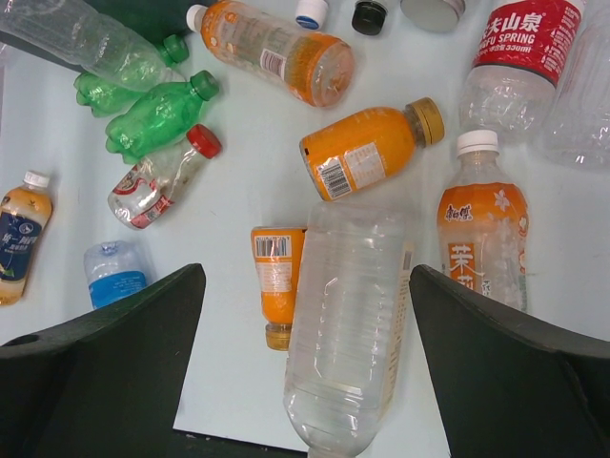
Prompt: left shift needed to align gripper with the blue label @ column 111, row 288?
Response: yep

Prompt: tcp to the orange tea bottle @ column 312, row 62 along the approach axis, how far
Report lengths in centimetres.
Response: 24.3 centimetres

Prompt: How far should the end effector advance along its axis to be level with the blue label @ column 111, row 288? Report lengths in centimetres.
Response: 14.0 centimetres

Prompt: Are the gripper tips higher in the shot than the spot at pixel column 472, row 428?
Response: yep

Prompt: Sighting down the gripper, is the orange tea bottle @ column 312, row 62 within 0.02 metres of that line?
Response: nope

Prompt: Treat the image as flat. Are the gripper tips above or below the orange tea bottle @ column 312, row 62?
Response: below

